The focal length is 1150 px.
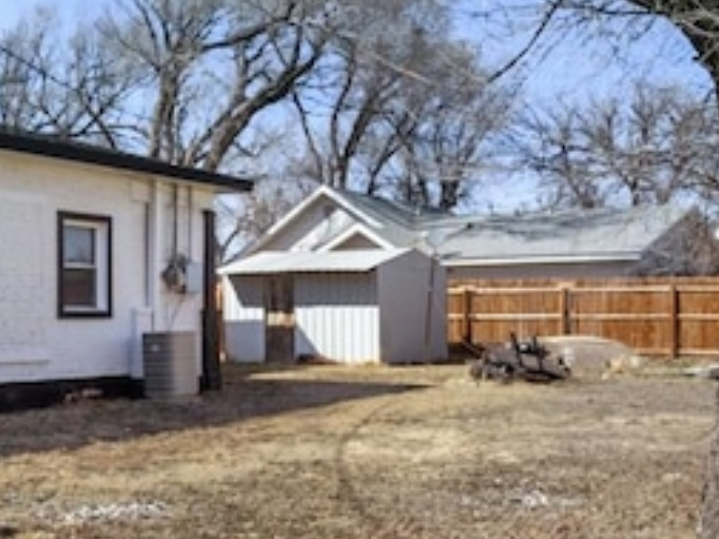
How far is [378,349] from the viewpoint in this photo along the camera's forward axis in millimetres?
22350

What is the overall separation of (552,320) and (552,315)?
12 centimetres

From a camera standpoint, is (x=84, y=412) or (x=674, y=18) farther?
(x=84, y=412)

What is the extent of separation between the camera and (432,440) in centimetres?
1025

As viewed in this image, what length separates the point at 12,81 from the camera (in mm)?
35622

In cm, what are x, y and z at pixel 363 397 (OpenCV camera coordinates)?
(6, 168, 1485)

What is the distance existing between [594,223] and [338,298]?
371 inches

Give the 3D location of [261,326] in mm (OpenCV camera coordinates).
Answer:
(-2056, 1219, 24142)

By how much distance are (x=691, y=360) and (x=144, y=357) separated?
41.8ft

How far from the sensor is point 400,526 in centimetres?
633

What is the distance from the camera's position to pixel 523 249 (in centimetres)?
2891

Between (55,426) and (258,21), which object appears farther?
(258,21)

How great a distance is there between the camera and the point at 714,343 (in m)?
23.2

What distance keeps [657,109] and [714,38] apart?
1.76 feet

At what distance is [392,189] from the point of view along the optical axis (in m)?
45.2

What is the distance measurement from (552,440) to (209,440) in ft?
10.1

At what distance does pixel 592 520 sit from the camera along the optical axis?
6468 mm

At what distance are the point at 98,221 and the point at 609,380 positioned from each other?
889 centimetres

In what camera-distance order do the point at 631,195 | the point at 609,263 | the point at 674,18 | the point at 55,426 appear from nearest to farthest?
the point at 674,18 → the point at 631,195 → the point at 55,426 → the point at 609,263

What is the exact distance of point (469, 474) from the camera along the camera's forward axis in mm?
8221

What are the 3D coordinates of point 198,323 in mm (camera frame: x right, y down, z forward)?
(-2137, 735, 15317)

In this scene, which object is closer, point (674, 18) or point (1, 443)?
point (674, 18)

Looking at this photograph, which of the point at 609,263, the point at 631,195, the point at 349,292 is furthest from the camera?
the point at 609,263
